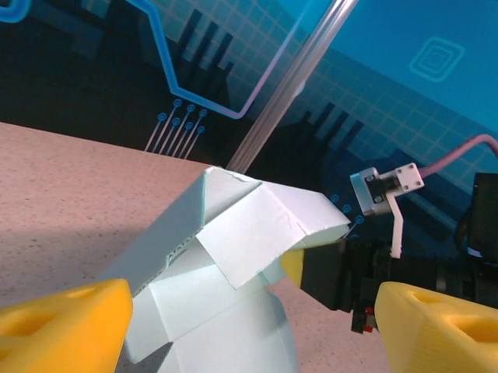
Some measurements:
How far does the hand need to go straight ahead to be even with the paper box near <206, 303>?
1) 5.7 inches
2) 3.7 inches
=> 2
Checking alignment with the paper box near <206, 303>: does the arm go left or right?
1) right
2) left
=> 2
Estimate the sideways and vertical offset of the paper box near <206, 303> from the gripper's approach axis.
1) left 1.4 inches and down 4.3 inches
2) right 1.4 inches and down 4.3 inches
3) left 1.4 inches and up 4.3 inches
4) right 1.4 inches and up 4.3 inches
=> 1
